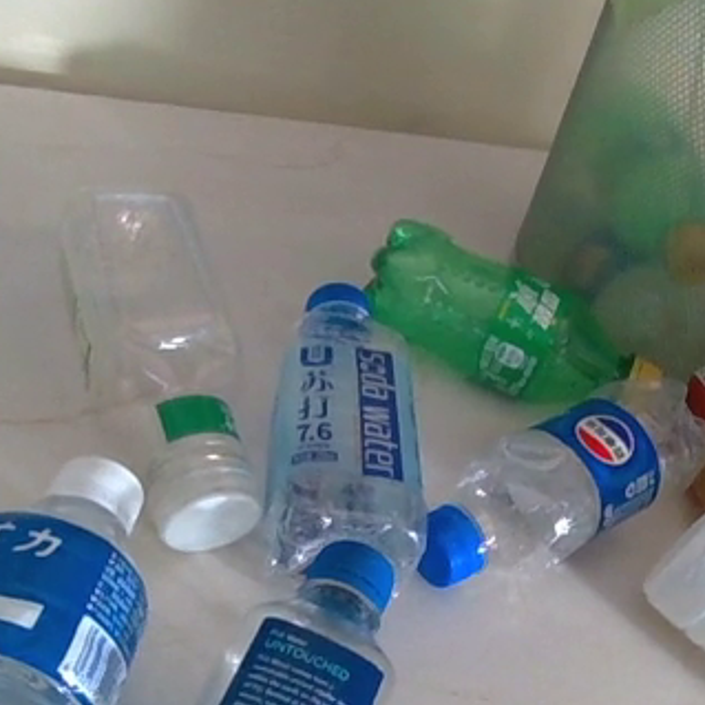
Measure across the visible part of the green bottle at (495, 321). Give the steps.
Physical size ~ 6.0 cm
Endpoints: (468, 379), (520, 272)
Apparent size = sqrt((520 - 468)**2 + (379 - 272)**2) = 119 px
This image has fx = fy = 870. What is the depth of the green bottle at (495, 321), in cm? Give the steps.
Depth = focal length * physical size / apparent size = 870 * 6.0 / 119 = 43.9 cm
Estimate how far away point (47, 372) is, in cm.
37.4
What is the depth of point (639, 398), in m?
0.396
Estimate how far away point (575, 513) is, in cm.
35.4
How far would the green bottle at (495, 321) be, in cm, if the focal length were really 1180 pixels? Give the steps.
Depth = focal length * physical size / apparent size = 1180 * 6.0 / 119 = 59.5 cm
